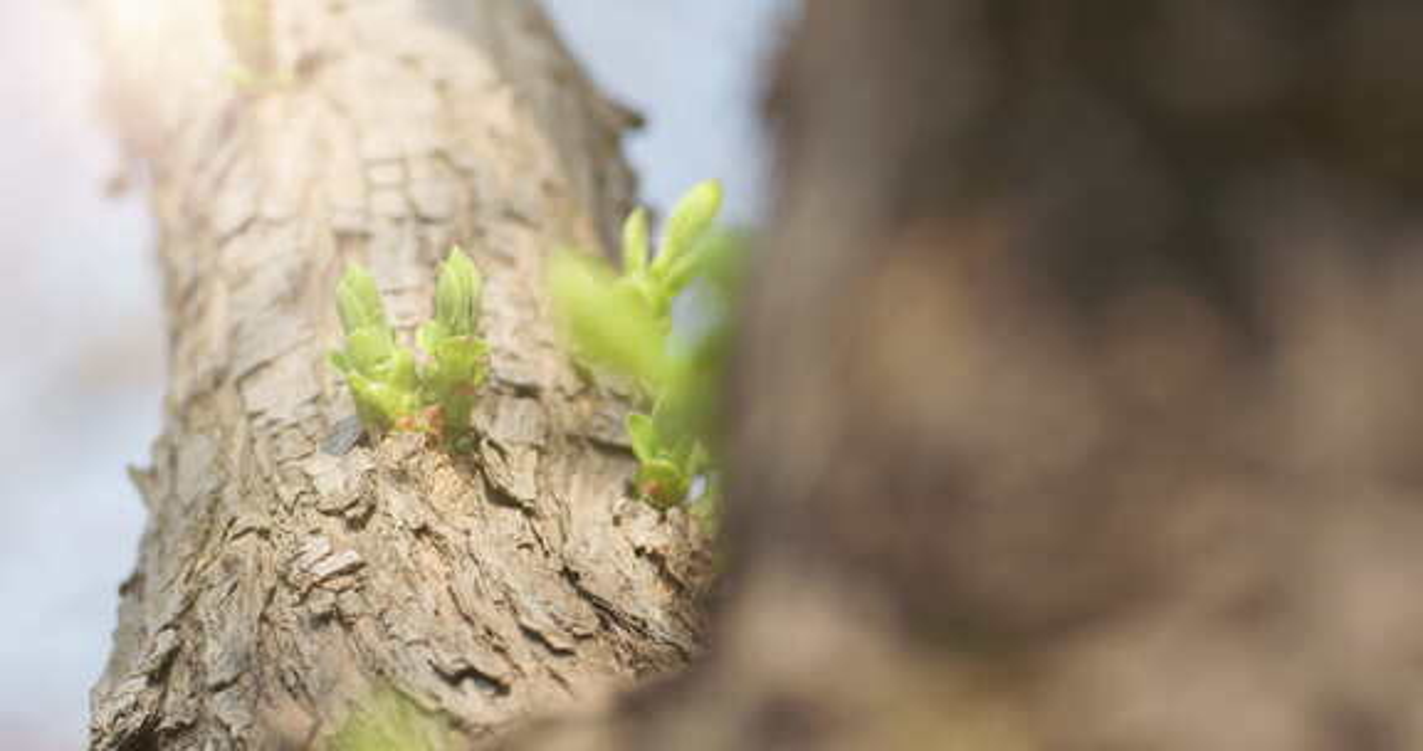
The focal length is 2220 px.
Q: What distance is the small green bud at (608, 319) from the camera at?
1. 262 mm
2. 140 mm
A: 1.
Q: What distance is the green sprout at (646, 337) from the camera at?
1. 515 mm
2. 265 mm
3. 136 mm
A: 2.
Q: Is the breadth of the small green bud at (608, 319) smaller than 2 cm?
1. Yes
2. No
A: 1.
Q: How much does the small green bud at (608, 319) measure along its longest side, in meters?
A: 0.019 m
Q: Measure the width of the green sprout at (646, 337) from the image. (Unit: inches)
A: 0.7 in
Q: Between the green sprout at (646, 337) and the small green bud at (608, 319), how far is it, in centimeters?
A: 0.5 cm
